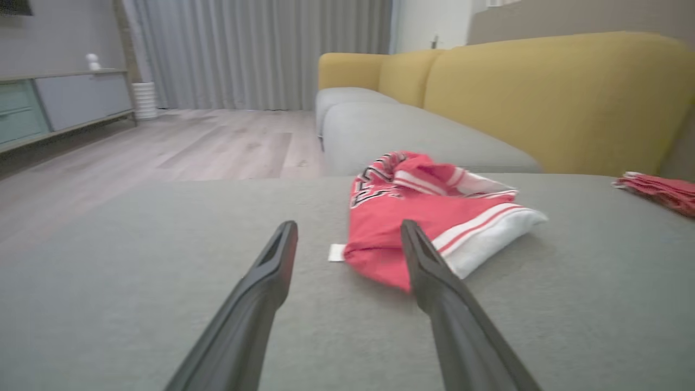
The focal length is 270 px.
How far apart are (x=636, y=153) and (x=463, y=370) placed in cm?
98.1

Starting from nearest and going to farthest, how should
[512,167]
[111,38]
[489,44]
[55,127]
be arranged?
[512,167], [489,44], [55,127], [111,38]

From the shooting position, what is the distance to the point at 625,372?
0.175 meters

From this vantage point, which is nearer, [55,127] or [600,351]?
[600,351]

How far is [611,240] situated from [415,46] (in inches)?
112.67

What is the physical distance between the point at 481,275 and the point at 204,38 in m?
4.016

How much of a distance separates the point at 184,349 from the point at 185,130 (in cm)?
268.5

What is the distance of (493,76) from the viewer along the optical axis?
100.8cm

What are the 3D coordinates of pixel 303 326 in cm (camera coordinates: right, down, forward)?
(-3.3, 8.9, 19.9)

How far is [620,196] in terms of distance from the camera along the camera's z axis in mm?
423

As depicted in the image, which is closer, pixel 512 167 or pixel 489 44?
pixel 512 167

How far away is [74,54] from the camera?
2.064 m

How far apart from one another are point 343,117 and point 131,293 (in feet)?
3.524

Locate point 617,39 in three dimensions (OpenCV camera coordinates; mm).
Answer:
(667, -418, 609)

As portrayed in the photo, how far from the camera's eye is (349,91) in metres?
2.183

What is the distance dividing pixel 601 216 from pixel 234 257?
18.47 inches

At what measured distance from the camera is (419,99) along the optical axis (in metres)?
1.731

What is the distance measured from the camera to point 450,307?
0.231ft

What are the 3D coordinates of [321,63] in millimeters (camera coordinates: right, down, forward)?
(-257, -1470, 2687)

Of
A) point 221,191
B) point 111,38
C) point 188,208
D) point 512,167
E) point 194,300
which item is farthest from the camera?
point 111,38

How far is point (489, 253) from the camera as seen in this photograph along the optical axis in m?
0.242

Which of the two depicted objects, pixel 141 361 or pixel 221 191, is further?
pixel 221 191

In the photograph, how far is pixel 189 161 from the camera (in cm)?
163.8
